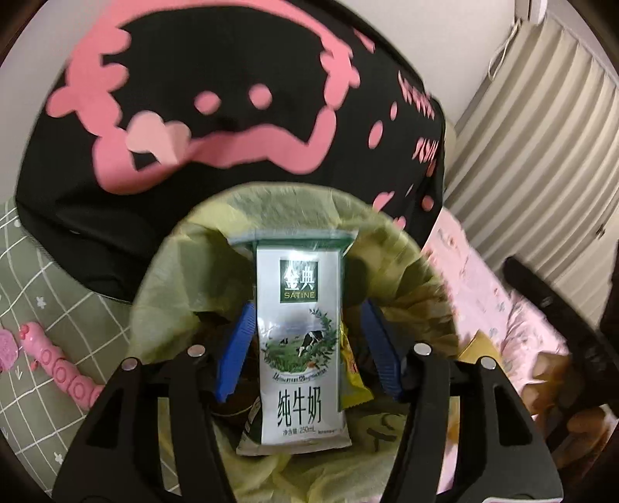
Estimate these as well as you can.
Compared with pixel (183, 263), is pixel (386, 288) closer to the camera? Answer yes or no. no
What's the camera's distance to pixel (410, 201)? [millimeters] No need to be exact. Estimated at 762 millimetres.
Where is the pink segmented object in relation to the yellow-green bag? It is to the left of the bag, on the grey-green cloth with white lines.
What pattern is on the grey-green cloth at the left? White crossing lines with small stars
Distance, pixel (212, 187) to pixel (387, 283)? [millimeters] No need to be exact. My estimate is 178 millimetres.
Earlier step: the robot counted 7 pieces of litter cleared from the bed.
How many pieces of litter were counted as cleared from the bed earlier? 7 pieces
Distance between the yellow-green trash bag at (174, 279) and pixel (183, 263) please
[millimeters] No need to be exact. 11 millimetres or so.
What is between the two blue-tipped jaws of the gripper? A white and green Satine milk packet is between the jaws.
